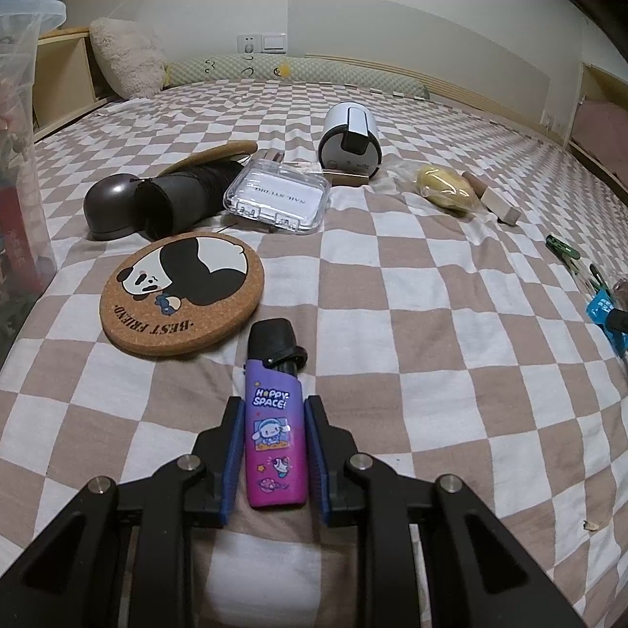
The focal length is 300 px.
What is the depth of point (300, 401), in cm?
11.5
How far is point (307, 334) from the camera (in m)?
0.143
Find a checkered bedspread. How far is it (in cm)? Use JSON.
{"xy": [448, 336], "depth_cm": 13.8}
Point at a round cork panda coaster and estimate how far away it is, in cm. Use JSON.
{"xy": [179, 295], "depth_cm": 14.7}
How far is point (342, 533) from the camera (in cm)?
8.6
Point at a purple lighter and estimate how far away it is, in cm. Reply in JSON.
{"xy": [276, 448], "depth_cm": 10.0}
